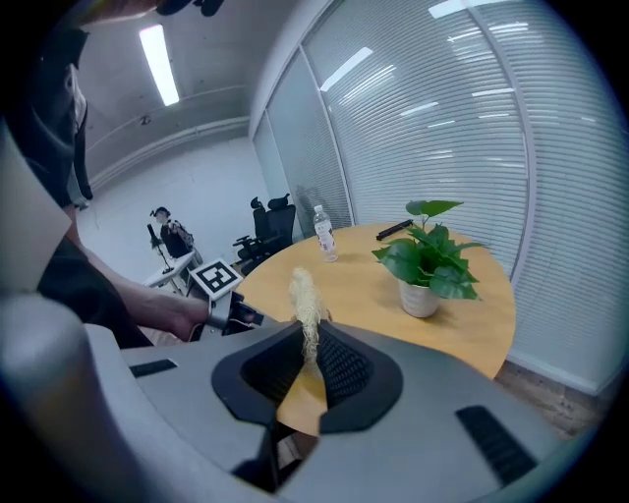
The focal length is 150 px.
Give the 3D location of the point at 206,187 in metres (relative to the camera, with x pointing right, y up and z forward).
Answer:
(-1.983, 1.114, 2.261)

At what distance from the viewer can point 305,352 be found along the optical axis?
0.321 feet

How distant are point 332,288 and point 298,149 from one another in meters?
1.559

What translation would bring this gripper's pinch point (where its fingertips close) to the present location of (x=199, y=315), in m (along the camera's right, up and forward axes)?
(-0.149, -0.039, 0.053)

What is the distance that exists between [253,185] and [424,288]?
3.075 metres

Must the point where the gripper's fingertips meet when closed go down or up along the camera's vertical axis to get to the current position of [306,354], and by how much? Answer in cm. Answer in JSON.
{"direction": "down", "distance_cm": 2.8}

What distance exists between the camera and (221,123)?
1.895 m

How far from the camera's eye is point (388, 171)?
2.544 feet

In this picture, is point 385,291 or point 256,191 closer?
point 385,291

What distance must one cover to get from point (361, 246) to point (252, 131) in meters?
2.923

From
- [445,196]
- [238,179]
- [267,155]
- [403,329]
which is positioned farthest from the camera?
[238,179]

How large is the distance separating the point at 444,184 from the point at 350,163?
65.3 cm

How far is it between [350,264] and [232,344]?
0.511 m

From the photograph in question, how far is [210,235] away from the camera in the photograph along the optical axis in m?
2.457

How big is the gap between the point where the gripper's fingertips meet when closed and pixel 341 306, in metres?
0.284

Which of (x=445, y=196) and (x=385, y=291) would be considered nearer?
(x=385, y=291)

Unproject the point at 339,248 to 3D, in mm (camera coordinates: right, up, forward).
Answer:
(120, -2, 713)

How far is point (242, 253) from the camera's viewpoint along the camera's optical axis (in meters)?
2.142

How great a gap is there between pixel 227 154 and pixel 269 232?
1911 millimetres

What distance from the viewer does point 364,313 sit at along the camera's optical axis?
1.043ft

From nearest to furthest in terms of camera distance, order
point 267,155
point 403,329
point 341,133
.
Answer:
point 403,329 → point 341,133 → point 267,155

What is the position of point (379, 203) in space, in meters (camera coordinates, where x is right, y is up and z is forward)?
(0.437, 0.296, 0.930)

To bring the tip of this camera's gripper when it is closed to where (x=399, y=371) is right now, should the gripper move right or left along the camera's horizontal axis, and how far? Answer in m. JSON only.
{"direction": "right", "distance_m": 0.041}

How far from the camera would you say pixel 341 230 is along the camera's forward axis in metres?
0.963

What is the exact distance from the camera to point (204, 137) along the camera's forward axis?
2017mm

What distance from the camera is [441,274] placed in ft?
0.614

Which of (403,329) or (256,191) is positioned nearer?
(403,329)
